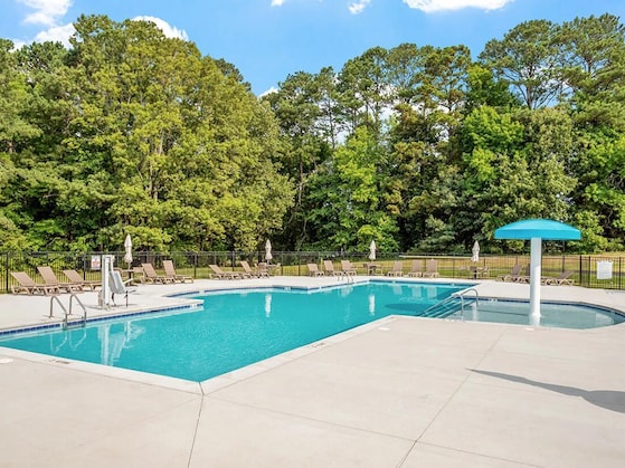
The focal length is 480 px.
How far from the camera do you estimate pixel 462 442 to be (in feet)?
11.5

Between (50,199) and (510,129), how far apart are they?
90.5 ft

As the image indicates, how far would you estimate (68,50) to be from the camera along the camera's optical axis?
30877 mm

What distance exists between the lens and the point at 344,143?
3948cm

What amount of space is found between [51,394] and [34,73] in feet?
103

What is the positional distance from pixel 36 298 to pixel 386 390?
36.5 ft

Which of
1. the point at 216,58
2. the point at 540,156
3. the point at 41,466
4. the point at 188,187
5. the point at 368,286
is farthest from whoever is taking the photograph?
the point at 216,58

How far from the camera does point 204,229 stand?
27.0 m

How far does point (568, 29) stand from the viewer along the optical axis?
34.0 meters

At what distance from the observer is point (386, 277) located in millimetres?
21711

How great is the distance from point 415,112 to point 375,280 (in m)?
17.2

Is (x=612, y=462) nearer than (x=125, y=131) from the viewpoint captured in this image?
Yes

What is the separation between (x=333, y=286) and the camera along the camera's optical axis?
61.4 ft

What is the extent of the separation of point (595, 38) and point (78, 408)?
40.6 metres

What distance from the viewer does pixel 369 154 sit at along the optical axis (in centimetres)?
3483

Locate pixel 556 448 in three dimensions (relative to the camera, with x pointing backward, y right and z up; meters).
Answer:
(-3.46, 1.72, -1.52)

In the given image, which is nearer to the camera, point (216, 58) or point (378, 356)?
point (378, 356)

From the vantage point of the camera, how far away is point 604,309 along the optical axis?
1211 centimetres

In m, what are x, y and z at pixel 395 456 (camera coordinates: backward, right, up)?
(-3.26, 0.55, -1.49)

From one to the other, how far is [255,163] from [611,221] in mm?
23173

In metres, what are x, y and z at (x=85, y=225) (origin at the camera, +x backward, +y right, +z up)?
(-25.94, -12.28, 0.48)

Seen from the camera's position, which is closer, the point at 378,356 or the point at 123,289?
the point at 378,356

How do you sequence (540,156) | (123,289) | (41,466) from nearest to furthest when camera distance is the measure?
1. (41,466)
2. (123,289)
3. (540,156)
